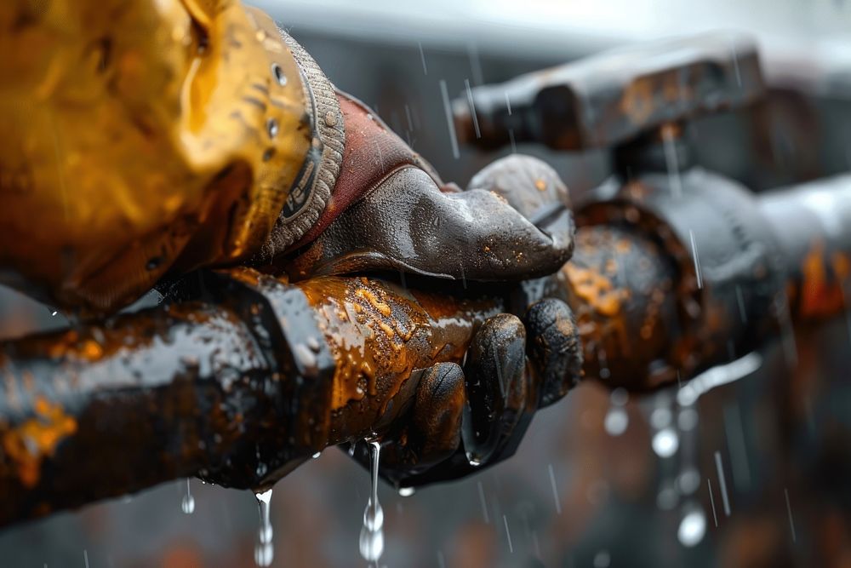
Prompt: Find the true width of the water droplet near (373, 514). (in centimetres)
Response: 0.8

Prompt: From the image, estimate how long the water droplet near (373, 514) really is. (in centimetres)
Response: 4.8

